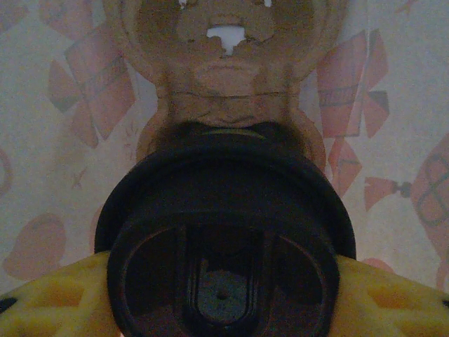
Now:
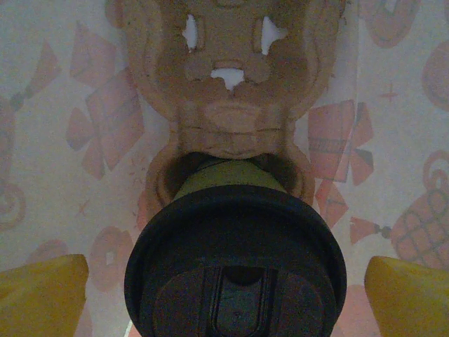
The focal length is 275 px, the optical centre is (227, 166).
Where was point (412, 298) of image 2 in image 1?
on the gripper
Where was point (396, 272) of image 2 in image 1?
on the gripper
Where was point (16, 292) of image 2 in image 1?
on the gripper
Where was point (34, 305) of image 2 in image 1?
on the gripper
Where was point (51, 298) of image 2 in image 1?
on the gripper
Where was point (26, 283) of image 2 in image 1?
on the gripper
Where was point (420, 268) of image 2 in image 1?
on the gripper
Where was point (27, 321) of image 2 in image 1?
on the gripper
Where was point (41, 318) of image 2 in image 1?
on the gripper
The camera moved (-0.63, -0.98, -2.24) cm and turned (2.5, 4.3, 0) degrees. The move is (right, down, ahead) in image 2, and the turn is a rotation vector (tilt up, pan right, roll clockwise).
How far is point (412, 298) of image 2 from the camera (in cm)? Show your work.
Same point in image 1: it moves with the camera, so can't triangulate
Depth by eye ≈ 7.2 cm
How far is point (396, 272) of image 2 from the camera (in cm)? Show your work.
Same point in image 1: it moves with the camera, so can't triangulate
Depth by eye ≈ 7.8 cm
